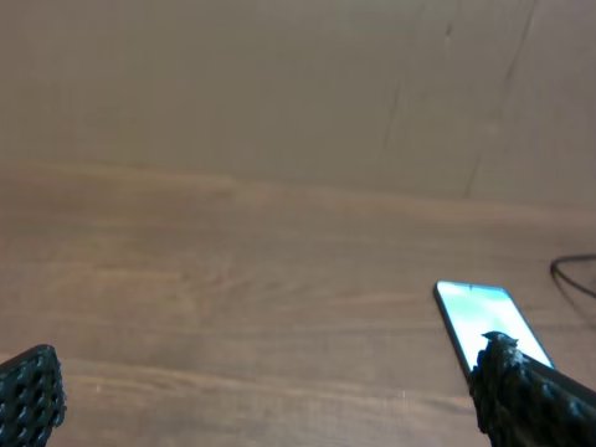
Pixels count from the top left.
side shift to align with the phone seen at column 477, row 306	22 centimeters right
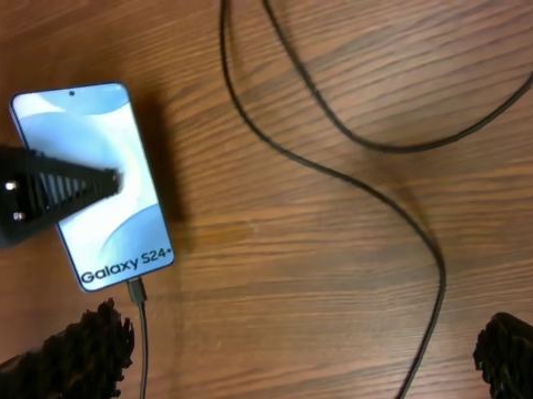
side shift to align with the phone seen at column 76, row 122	18 centimeters left
